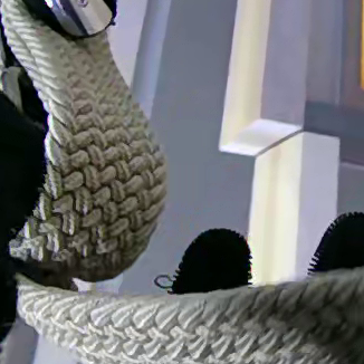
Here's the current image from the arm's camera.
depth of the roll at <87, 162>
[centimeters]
14.9 cm
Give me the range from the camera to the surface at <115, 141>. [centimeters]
15.4 cm
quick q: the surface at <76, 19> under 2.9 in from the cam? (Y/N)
N
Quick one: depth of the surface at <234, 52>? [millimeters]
513 mm
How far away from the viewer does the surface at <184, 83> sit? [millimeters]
500 mm
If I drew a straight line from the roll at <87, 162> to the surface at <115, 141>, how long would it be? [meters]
0.009 m
